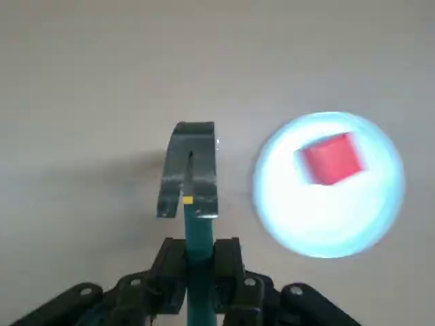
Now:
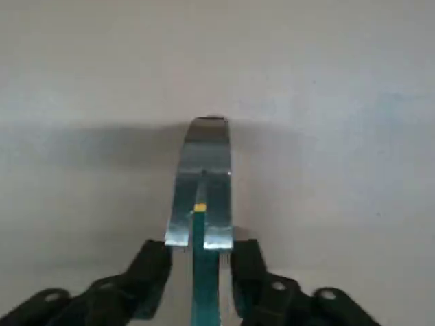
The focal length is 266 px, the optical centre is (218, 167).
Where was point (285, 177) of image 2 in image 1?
[71, 234]
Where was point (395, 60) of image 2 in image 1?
[123, 163]
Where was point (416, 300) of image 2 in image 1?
hidden
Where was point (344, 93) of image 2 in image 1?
[98, 184]
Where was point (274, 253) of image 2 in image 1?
[72, 279]
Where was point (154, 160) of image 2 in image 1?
out of view
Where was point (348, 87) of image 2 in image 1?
[99, 180]
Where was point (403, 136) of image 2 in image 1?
[136, 203]
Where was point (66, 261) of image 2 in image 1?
out of view
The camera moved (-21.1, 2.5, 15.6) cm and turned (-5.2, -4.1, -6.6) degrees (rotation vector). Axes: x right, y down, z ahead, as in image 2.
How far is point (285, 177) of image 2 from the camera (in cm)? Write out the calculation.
Match in image 1: (71, 234)
Lens distortion: small
Without the rotation = (71, 234) rotated by (5.2, 4.1, 6.6) degrees = (92, 192)
Disparity in x = 92 - 285 = -193 px
Pixels from centre = 92 - 218 = -126 px
Depth = (focal length × move right - pixels from centre × move ahead) / disparity = (266 × (-21.1) - (-126) × 15.6) / (-193) = (-5612.6 - (-1965.6)) / (-193) = -3647 / (-193) = 18.9 cm
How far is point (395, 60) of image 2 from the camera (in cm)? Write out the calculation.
Match in image 1: (123, 163)
Lens distortion: small
Without the rotation = (123, 163) rotated by (5.2, 4.1, 6.6) degrees = (146, 129)
Disparity in x = 146 - 395 = -249 px
Pixels from centre = 146 - 218 = -72 px
Depth = (focal length × move right - pixels from centre × move ahead) / disparity = (266 × (-21.1) - (-72) × 15.6) / (-249) = (-5612.6 - (-1123.2)) / (-249) = -4489.4 / (-249) = 18.0 cm
